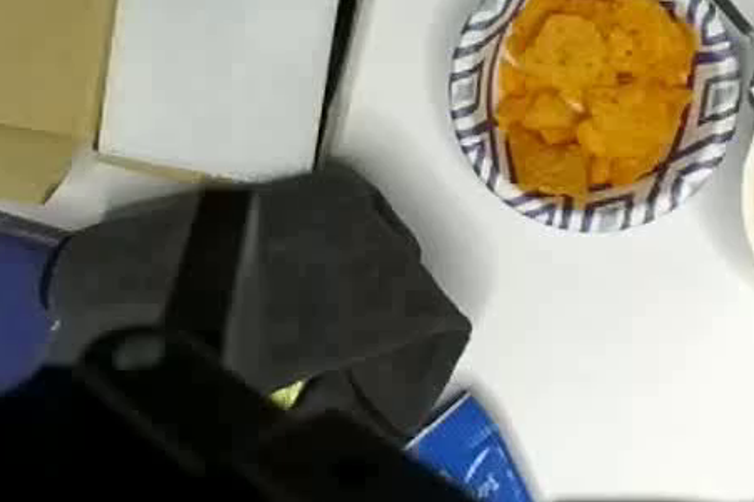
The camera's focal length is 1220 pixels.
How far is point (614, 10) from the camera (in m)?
0.642
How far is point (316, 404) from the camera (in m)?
0.675
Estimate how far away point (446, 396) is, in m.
0.689
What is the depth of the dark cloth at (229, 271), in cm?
65.5
